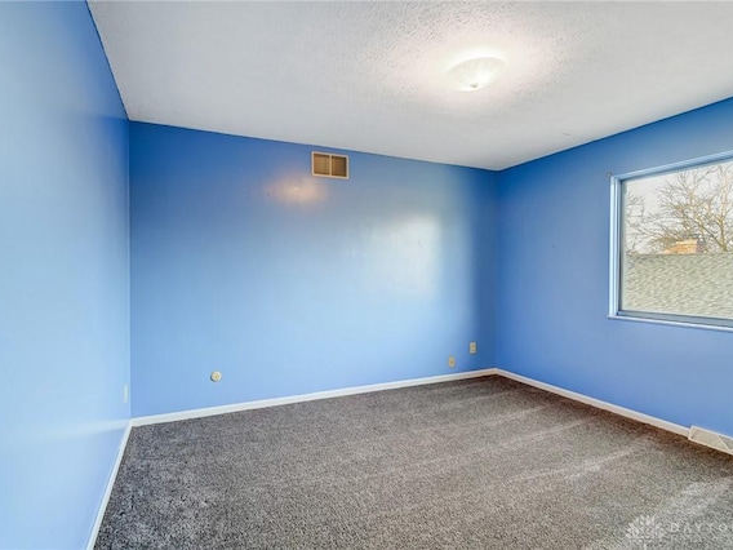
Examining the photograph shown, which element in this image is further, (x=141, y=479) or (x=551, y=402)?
(x=551, y=402)

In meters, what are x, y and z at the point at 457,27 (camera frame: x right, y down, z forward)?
(0.44, -1.22, 1.88)

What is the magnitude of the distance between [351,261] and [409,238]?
2.44 feet

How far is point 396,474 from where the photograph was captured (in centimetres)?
232

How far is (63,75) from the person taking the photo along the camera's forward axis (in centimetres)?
134

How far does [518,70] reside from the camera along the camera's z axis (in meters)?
2.29

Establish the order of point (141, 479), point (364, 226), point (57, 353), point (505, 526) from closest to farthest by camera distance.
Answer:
1. point (57, 353)
2. point (505, 526)
3. point (141, 479)
4. point (364, 226)

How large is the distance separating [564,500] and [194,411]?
109 inches

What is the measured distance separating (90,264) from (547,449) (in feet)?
9.78

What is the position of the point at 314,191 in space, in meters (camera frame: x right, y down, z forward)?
(-0.51, -0.80, 3.64)

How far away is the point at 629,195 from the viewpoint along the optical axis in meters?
3.41

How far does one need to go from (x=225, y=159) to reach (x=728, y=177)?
3866 millimetres

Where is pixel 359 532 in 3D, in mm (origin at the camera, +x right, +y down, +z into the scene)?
(-36, 1217, 1798)

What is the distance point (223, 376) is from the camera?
3304 mm

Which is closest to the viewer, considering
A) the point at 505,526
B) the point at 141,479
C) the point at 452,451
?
the point at 505,526

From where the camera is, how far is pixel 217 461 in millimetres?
2454

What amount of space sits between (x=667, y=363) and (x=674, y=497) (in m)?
1.22

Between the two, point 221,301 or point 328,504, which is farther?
point 221,301

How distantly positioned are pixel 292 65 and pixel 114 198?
54.8 inches

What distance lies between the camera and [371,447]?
2678 mm

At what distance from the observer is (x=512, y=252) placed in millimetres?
4456

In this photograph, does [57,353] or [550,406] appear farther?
[550,406]

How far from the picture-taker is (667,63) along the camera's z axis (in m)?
2.23
